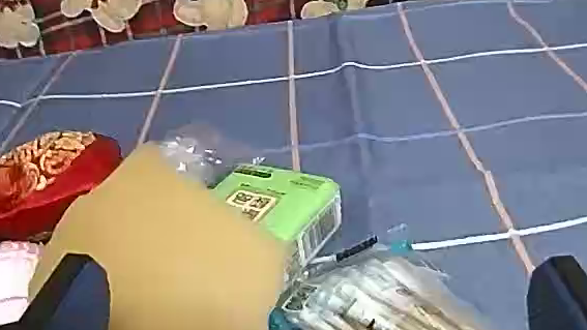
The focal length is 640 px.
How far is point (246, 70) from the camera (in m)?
0.437
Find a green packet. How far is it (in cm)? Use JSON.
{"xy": [299, 208], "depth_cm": 24.8}
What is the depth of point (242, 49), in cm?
47.3
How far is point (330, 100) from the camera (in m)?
0.382
